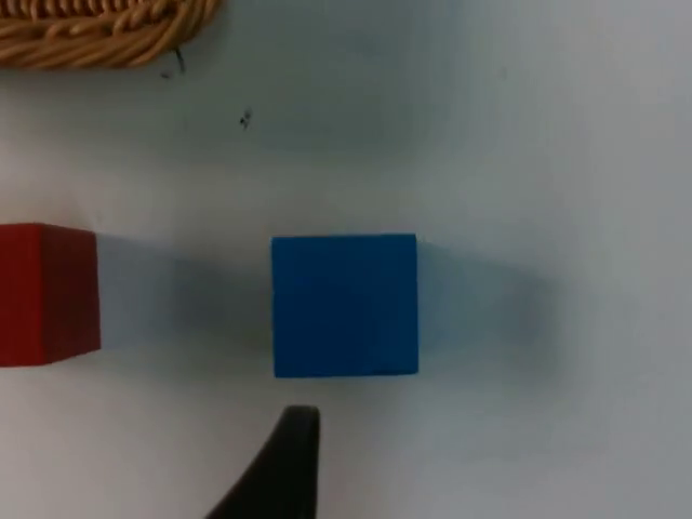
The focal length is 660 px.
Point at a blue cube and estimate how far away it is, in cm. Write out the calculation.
Position in the image: (343, 306)
Opposite edges: (273, 307), (418, 304)
Apparent size = √((418 − 273)² + (307 − 304)²) = 145 px
Physical size ≈ 4.9 cm
Depth = focal length × physical size ÷ apparent size = 660 × 4.9 ÷ 145 = 22.3 cm
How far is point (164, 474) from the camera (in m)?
0.274
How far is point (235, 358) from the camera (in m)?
0.275
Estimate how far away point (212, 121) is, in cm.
27.6
